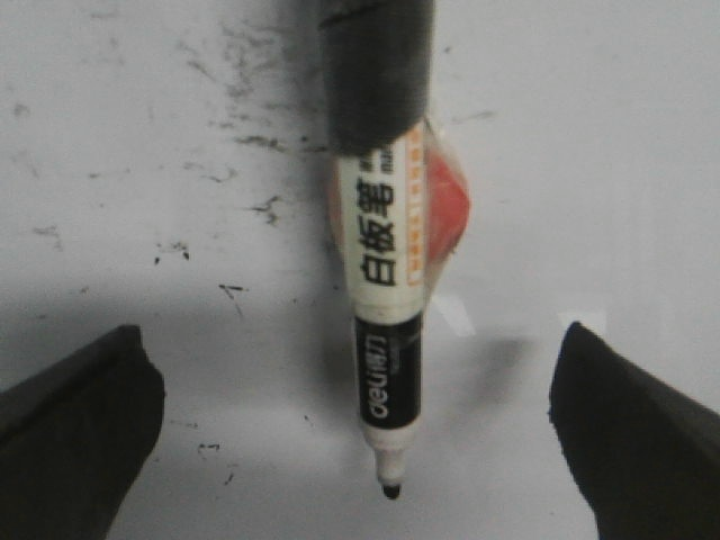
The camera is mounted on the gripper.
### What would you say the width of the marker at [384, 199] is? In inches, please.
0.5 in

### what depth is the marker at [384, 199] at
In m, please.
About 0.093 m from the camera.

